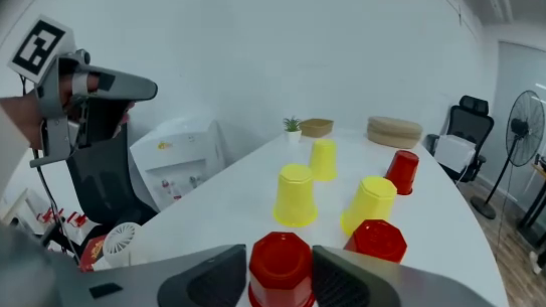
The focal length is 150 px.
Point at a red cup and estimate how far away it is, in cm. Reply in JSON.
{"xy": [403, 168], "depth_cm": 25.3}
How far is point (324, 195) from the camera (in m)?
0.29
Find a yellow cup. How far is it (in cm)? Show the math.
Location: (296, 209)
Edges: (295, 164), (295, 225)
Span in pixels = 225 − 164 = 61 px
Actual span ≈ 9.4 cm
Depth = focal length × actual span / span in pixels = 150 × 9.4 / 61 = 23.1 cm
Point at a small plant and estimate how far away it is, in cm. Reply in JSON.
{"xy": [292, 124], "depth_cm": 52.1}
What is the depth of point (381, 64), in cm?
77.3
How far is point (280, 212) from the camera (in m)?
0.23
